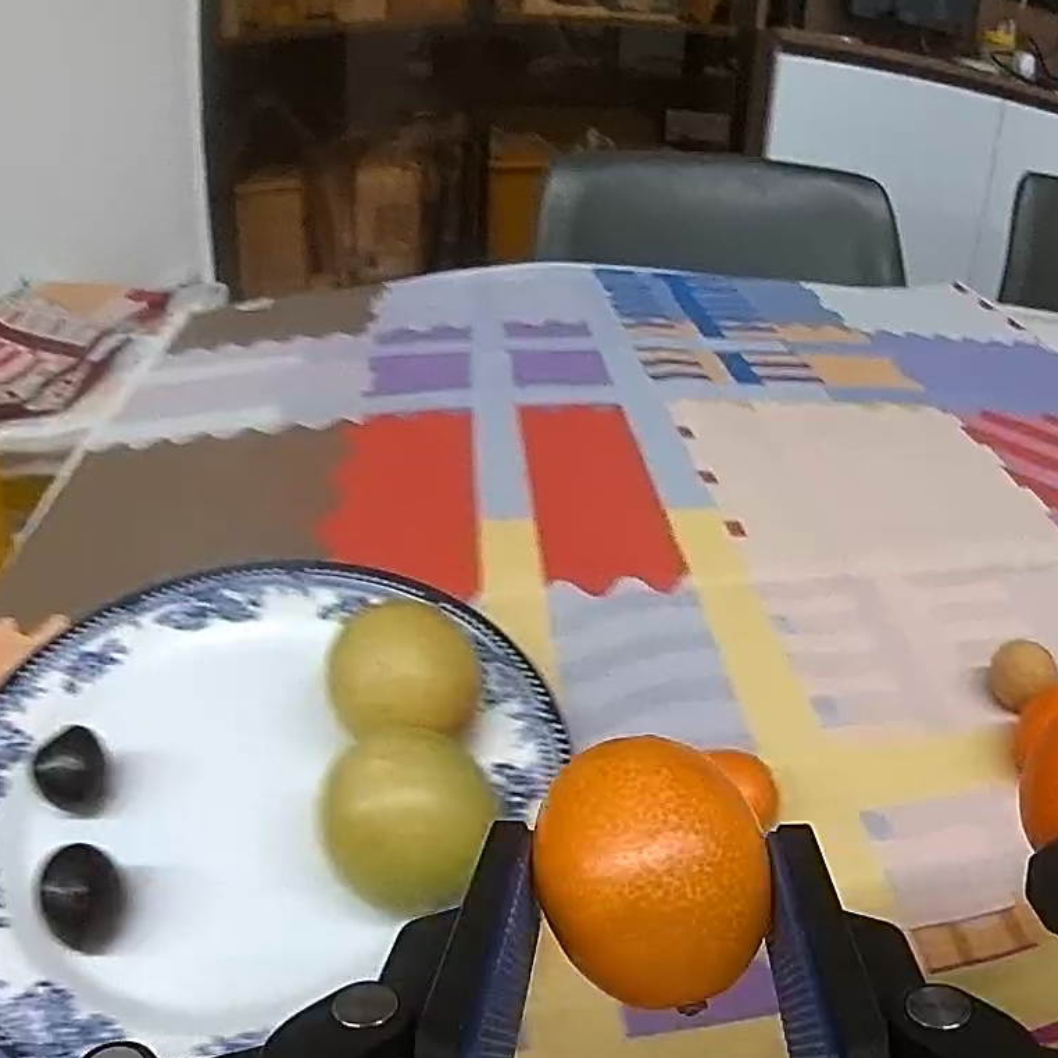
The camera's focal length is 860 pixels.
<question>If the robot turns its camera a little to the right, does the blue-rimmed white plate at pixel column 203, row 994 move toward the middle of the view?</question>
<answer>No</answer>
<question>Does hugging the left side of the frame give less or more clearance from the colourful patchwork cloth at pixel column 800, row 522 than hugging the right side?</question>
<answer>More</answer>
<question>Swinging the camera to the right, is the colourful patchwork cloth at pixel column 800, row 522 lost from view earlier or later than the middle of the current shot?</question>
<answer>Later</answer>
